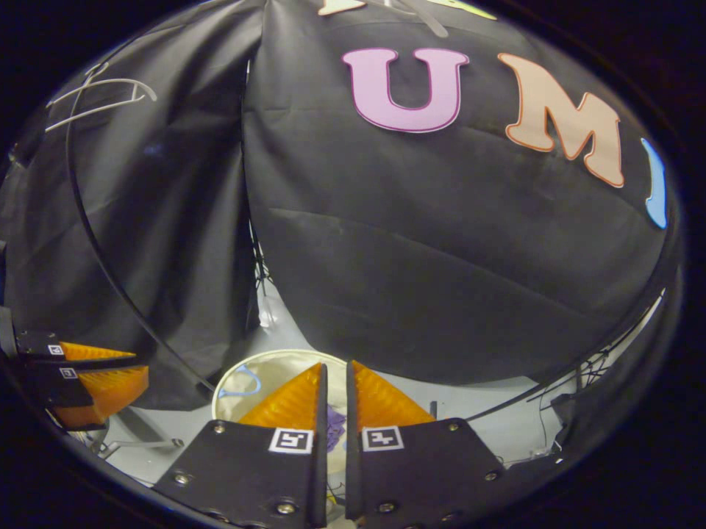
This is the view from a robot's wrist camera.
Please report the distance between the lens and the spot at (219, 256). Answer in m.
Approx. 0.654 m
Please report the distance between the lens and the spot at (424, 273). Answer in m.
Approx. 0.576 m
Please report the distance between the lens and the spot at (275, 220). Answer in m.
Approx. 0.683 m
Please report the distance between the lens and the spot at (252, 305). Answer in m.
Approx. 0.939 m
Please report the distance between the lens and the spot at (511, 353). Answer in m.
Approx. 0.574 m
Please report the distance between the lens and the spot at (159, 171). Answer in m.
Approx. 0.385 m
